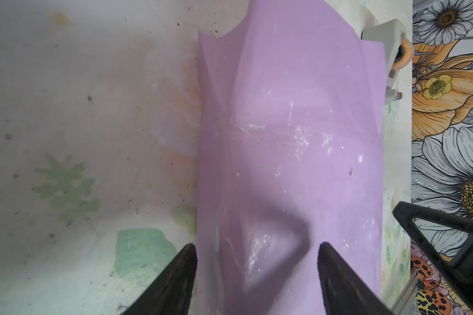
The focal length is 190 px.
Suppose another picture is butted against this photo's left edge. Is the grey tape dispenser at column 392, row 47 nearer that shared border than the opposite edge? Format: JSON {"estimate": "no"}
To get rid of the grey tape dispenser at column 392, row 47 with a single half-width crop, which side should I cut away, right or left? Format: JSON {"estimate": "right"}
